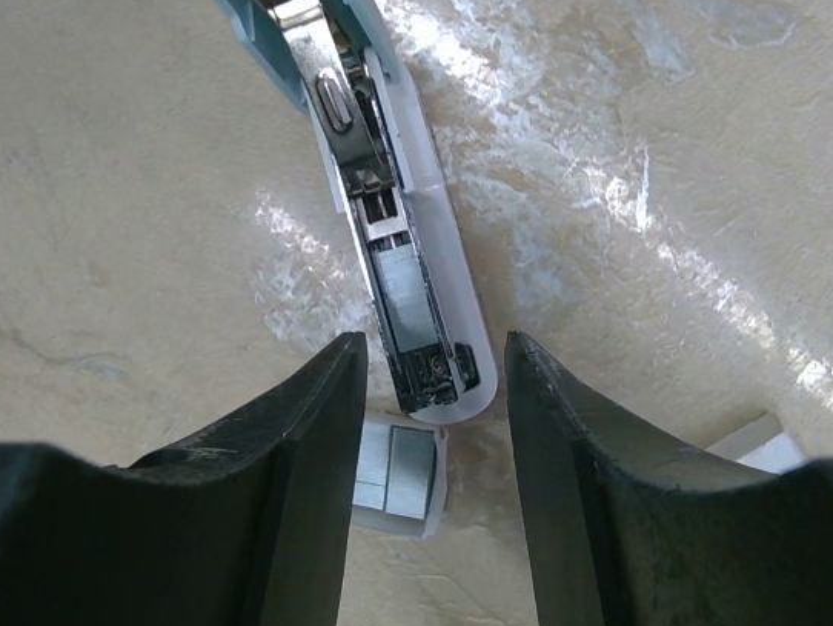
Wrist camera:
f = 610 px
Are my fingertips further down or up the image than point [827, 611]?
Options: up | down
up
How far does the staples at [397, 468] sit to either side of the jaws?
1.1 centimeters to the left.
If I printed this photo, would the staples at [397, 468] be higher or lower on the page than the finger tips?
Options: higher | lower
lower
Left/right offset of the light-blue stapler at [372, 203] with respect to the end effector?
1.6 centimeters to the left.
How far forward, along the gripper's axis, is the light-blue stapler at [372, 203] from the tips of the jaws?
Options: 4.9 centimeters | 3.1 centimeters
3.1 centimeters
